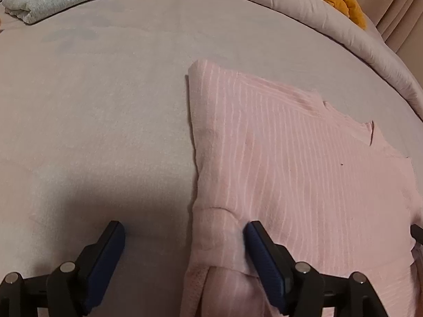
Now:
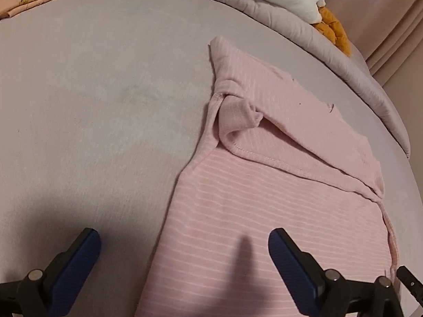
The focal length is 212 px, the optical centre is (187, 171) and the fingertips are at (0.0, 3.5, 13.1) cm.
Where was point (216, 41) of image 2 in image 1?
[197, 70]
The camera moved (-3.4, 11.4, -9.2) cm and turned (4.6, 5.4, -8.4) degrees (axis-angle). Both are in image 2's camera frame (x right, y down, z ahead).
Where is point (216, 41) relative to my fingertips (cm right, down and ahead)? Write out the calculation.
In image 1: (197, 70)
Lens distortion: too large to triangulate
Depth by eye ≈ 25.7 cm
Right of the camera ≈ 4.0 cm
Down from the camera ≈ -18.4 cm
From the fingertips = (right, down, depth) − fingertips = (4.0, -18.4, 25.7) − (0.0, 3.5, 13.1) = (4.0, -21.9, 12.6) cm
Between the fingers? no
